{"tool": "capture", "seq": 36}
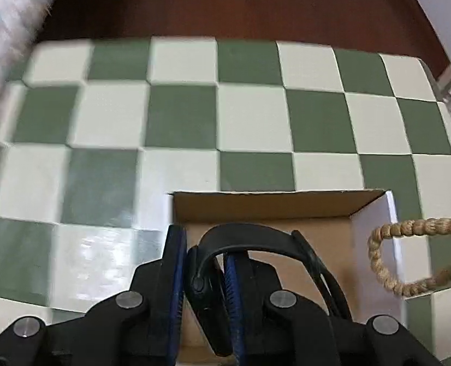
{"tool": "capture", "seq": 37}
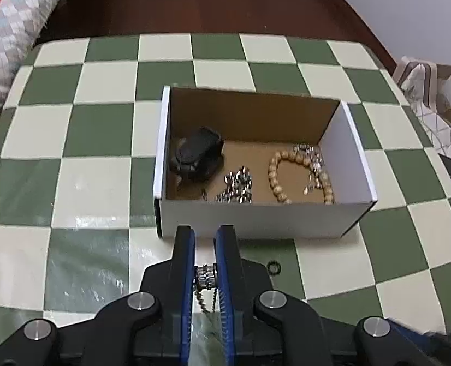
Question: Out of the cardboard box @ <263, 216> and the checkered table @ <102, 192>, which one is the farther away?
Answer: The checkered table.

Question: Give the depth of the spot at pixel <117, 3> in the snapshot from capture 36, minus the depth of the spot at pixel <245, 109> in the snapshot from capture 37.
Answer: 63.7 cm.

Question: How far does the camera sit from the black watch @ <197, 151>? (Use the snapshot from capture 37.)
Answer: 28.1 cm.

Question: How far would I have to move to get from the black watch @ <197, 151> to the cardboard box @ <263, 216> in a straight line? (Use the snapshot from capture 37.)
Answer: 7.8 cm.

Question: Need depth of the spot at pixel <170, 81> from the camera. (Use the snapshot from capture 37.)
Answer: 39.9 cm.

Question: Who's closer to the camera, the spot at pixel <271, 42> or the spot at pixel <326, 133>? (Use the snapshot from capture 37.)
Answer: The spot at pixel <326, 133>.

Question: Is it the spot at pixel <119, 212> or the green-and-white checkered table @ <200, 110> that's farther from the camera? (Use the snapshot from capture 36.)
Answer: The green-and-white checkered table @ <200, 110>.

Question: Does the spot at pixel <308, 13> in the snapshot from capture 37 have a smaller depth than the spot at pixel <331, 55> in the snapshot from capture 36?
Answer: No.

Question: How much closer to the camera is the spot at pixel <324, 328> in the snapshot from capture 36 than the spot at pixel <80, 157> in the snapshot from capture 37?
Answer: 25.1 cm.

